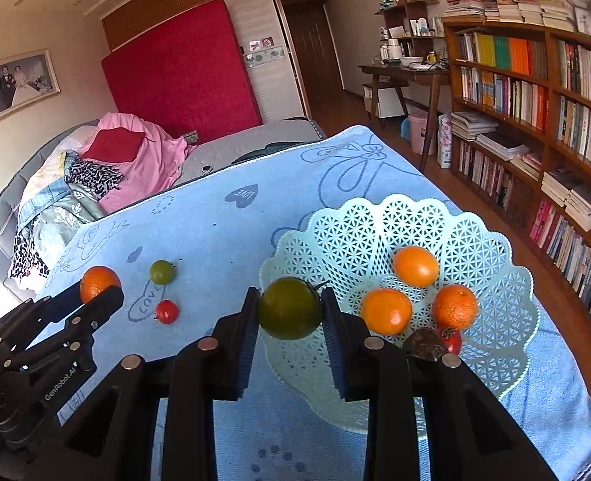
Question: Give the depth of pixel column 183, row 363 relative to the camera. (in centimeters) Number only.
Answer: 6.6

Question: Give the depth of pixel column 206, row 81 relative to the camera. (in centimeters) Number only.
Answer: 247.6

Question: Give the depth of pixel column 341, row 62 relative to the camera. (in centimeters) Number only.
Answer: 427.0

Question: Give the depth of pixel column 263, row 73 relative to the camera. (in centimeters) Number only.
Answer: 277.8

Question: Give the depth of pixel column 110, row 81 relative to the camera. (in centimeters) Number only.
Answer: 224.7

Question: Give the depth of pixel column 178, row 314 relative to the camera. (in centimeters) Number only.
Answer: 26.5

